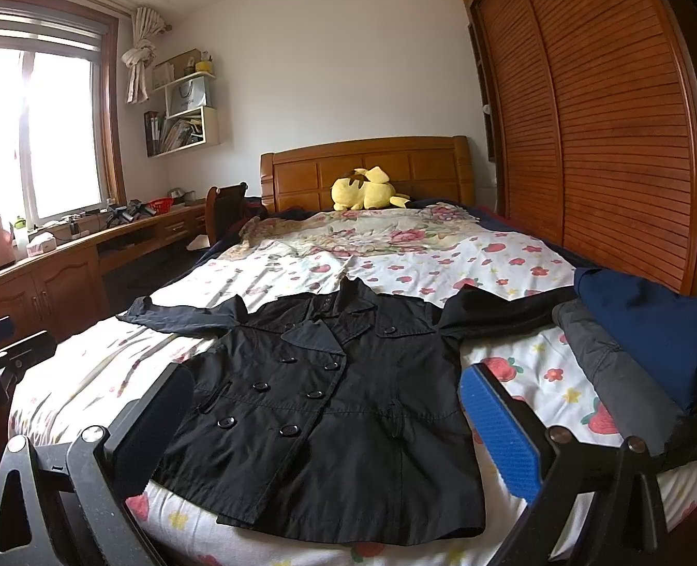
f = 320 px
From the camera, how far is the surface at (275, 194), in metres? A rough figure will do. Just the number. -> 2.04
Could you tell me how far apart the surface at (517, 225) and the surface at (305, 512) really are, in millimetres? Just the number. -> 1594
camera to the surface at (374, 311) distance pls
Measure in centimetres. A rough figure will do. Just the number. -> 70
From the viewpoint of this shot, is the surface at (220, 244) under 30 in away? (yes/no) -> no
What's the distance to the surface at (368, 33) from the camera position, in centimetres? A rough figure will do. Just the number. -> 169
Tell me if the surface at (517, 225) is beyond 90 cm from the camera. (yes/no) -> yes
